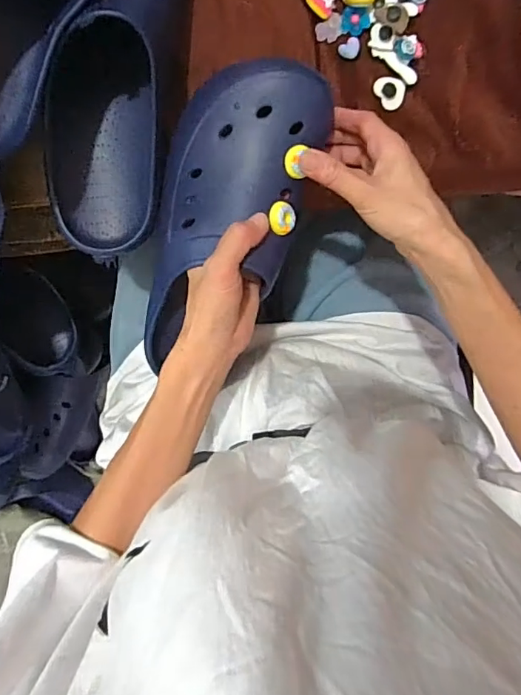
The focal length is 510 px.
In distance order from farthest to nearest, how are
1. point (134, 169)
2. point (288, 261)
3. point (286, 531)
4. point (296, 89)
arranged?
point (288, 261)
point (134, 169)
point (296, 89)
point (286, 531)

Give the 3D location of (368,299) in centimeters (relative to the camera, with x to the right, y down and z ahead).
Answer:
(12.0, -5.8, 58.3)

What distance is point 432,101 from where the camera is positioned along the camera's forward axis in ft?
1.43

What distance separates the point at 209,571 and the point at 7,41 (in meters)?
0.34

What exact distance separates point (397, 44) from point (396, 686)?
437 millimetres

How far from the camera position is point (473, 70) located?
1.430ft

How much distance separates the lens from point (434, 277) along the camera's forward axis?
0.38 m

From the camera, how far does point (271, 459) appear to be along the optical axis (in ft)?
1.27

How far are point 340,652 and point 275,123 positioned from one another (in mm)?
315

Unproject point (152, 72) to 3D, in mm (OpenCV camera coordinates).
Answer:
(-79, -200, 343)

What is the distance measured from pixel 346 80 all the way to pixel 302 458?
0.32 meters

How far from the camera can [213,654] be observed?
8.87 inches

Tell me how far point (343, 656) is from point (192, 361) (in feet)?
0.66

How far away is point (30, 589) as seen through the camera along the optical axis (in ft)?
1.06

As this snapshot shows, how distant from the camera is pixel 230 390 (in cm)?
48.4

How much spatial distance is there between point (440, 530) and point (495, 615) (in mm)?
49

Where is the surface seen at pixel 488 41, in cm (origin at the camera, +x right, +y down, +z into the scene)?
(20.4, -27.4, 43.2)

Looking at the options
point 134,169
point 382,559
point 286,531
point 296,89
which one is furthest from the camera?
point 134,169

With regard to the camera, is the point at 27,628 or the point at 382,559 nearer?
the point at 382,559

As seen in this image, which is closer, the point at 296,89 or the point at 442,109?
the point at 296,89

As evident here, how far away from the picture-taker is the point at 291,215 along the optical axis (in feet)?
1.22

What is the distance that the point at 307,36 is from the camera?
1.365 feet

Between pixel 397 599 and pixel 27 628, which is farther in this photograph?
pixel 27 628
